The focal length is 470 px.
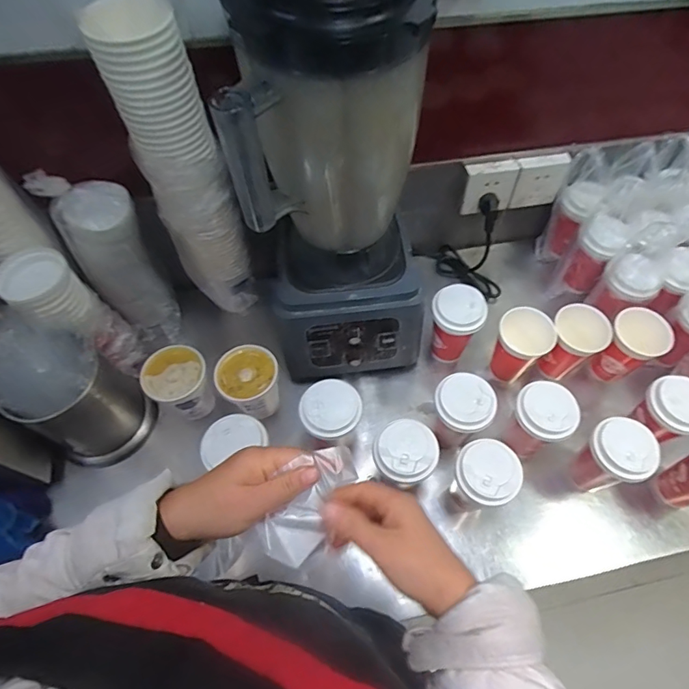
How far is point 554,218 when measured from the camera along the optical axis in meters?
0.851

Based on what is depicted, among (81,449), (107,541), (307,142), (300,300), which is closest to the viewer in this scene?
(107,541)

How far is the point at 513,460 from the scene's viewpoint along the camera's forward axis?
0.574 m

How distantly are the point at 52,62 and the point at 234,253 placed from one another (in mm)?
305

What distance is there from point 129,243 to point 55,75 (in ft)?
0.683

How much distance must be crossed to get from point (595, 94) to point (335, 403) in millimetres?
856

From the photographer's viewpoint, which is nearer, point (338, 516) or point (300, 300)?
point (338, 516)

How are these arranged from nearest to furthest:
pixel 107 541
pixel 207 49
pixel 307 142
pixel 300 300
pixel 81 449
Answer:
pixel 107 541, pixel 307 142, pixel 207 49, pixel 300 300, pixel 81 449

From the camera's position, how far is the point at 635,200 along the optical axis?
72.8 centimetres

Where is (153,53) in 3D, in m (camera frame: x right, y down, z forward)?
(-0.196, -0.301, 0.504)

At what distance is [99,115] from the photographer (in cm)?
60.0

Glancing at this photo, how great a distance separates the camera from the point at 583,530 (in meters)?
0.672

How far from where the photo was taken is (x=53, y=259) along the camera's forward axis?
66.8 centimetres

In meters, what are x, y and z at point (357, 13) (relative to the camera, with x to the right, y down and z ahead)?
(0.011, -0.262, 0.374)

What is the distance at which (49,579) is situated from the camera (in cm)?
34.8

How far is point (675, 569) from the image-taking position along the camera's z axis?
1.338 metres

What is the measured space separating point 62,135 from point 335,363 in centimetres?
49.5

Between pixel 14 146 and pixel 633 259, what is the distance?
93.4 cm

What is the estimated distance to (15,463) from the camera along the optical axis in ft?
2.207

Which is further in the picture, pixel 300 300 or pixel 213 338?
pixel 213 338

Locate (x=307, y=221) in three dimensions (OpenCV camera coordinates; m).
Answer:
(-0.041, -0.141, 0.545)

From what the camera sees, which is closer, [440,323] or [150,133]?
[150,133]

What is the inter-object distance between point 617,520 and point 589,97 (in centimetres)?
82.3
